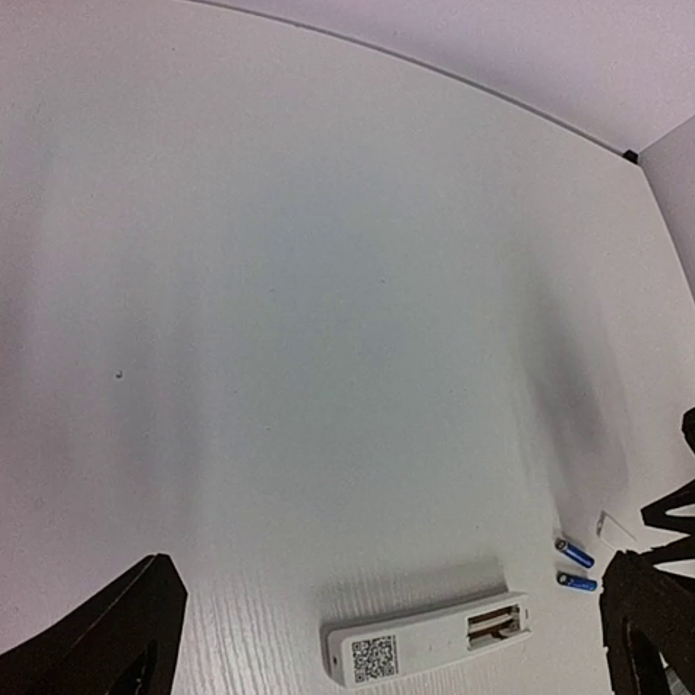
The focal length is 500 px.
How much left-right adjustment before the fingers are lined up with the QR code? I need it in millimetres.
left: 10 millimetres
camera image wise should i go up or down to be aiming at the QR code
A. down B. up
A. down
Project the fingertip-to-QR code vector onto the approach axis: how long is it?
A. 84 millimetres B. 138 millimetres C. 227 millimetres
A. 84 millimetres
